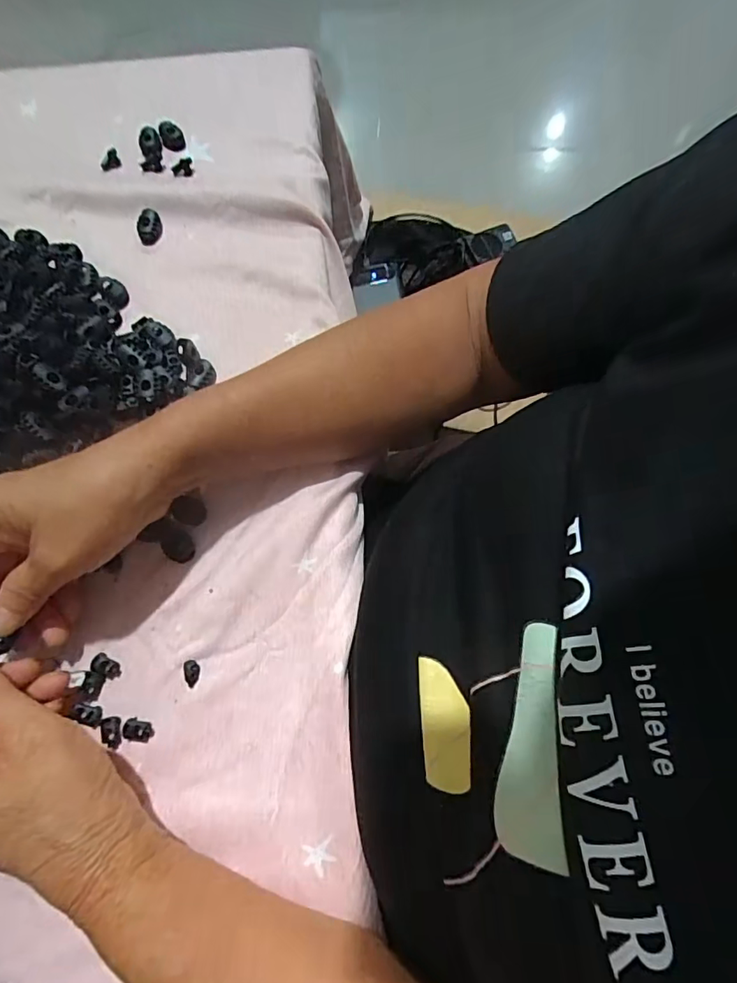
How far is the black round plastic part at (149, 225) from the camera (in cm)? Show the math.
Edge pixels: (148, 208), (148, 246)
True size ≈ 3.0 cm
Size in pixels = 246 - 208 = 38 px
Focal length ≈ 500 px
Distance = focal length * true size / size in pixels = 500 * 3.0 / 38 = 39.5 cm
